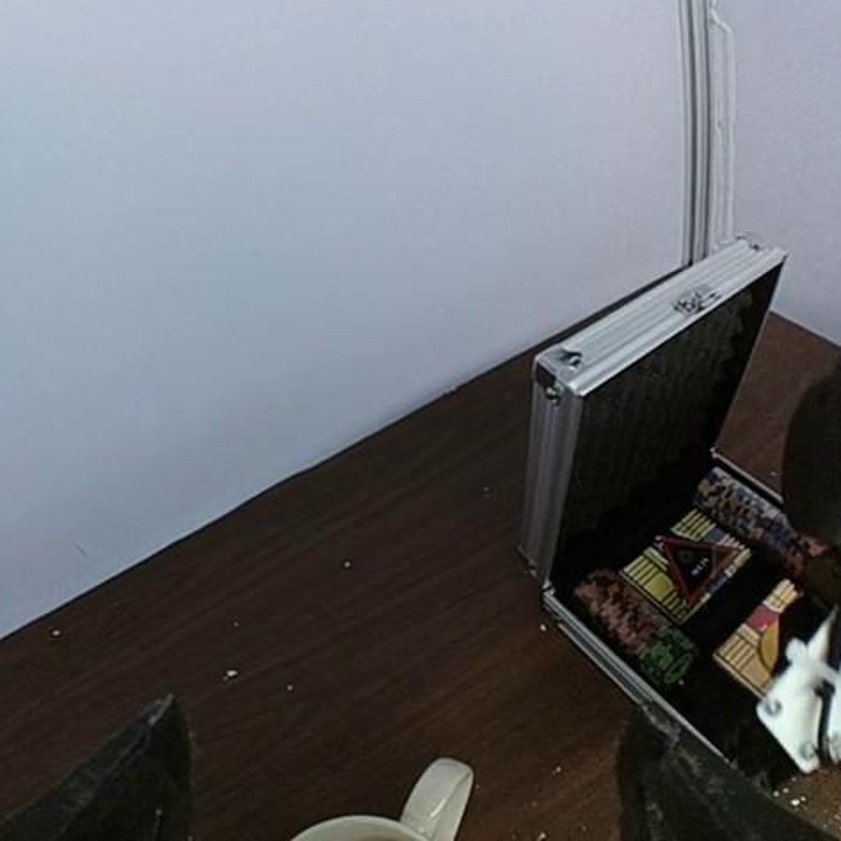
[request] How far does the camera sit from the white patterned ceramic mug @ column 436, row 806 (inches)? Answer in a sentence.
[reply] From the viewpoint of this photo, the white patterned ceramic mug @ column 436, row 806 is 9.5 inches away.
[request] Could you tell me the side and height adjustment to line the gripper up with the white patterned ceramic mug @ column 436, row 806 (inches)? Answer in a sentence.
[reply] Before approaching the white patterned ceramic mug @ column 436, row 806, the arm must first move 0.6 inches to the right and 6.8 inches down.
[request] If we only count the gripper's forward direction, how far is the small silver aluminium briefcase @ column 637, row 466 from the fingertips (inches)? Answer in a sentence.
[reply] The axial distance from the jaws to the small silver aluminium briefcase @ column 637, row 466 is 12.3 inches.
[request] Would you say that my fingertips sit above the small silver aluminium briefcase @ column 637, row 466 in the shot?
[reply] No.
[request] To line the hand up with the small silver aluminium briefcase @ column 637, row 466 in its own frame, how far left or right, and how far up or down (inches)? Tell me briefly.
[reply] It's 6.8 inches to the right and 4.3 inches down.
